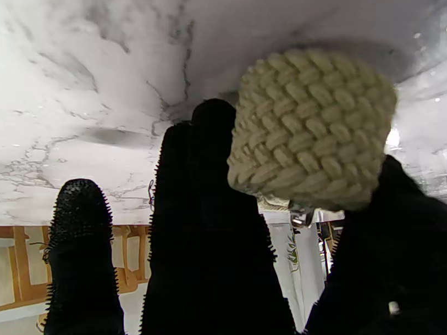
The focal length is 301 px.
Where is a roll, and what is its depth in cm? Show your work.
Position in the image: (310, 128)
Edge pixels: (296, 203), (327, 51)
Apparent size = √((327 − 296)² + (203 − 51)²) = 155 px
Actual size ≈ 3.9 cm
Depth = focal length × actual size / apparent size = 301 × 3.9 / 155 = 7.6 cm
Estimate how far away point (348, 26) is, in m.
0.07
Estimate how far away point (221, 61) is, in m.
0.08
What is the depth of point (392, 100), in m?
0.08
